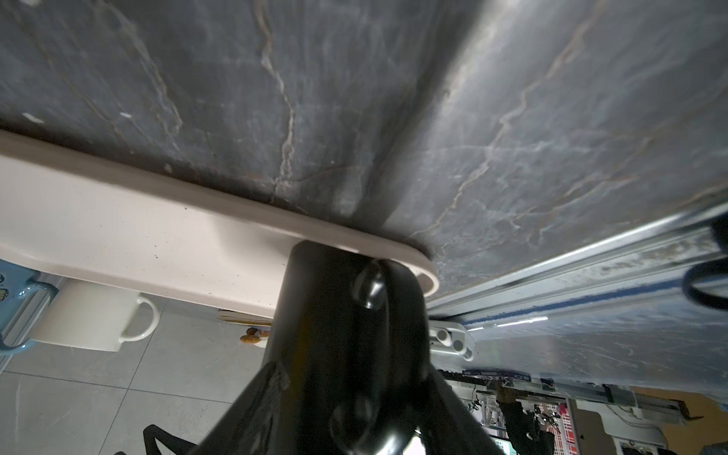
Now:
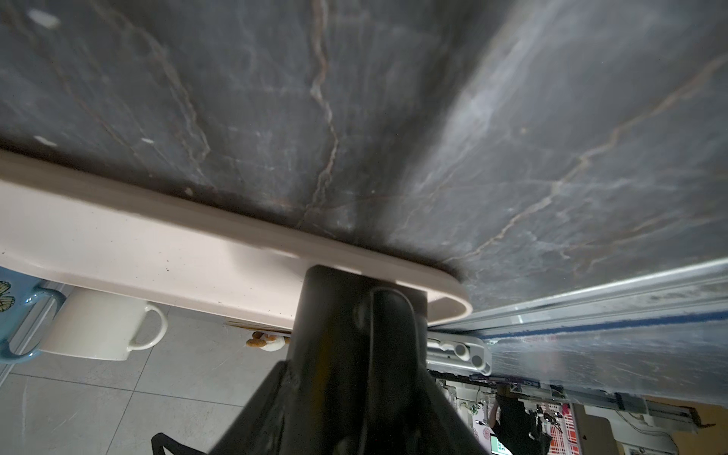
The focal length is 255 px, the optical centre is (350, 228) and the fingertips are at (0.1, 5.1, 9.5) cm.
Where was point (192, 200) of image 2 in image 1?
[172, 176]
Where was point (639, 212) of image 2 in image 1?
[566, 176]
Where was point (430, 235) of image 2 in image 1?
[392, 207]
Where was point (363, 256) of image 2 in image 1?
[338, 231]
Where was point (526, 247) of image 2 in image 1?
[479, 217]
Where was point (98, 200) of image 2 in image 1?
[82, 172]
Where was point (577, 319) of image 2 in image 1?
[545, 297]
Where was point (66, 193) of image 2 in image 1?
[52, 165]
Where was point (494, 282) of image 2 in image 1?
[460, 258]
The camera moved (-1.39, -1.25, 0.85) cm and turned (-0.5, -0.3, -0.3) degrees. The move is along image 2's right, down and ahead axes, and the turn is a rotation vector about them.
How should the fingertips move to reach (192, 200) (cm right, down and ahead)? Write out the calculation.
Match in image 1: (172, 176)
Lens distortion: small, but non-square pixels can throw off triangulation
Depth ≈ 11.1 cm
Right of the camera = (x - centre x) * depth / focal length = (192 - 350) * 11.1 / 255 = -6.9 cm
Down from the camera = (y - centre y) * depth / focal length = (200 - 228) * 11.1 / 255 = -1.2 cm
Offset = (right, down, depth) - fingertips = (-6.9, -1.2, 11.1) - (0.1, 5.1, 9.5) = (-7.0, -6.3, 1.6) cm
Between the fingers? no
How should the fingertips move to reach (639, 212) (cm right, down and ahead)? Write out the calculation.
Match in image 1: (566, 176)
Lens distortion: small
Corrected for the turn = (566, 176) rotated by (0.5, 0.3, 0.3) degrees = (569, 175)
Parallax in x = 569 - 639 = -70 px
Pixels from centre = 569 - 350 = 219 px
Depth = (focal length * move right - pixels from centre * move ahead) / parallax = (255 * (-1.39) - 219 * 0.85) / (-70) = (-354.45 - 186.15) / (-70) = -540.6 / (-70) = 7.7 cm
Right of the camera = (x - centre x) * depth / focal length = (639 - 350) * 7.7 / 255 = 8.7 cm
Down from the camera = (y - centre y) * depth / focal length = (212 - 228) * 7.7 / 255 = -0.5 cm
Offset = (right, down, depth) - fingertips = (8.7, -0.5, 7.7) - (0.1, 5.1, 9.5) = (8.6, -5.6, -1.8) cm
Between the fingers? no
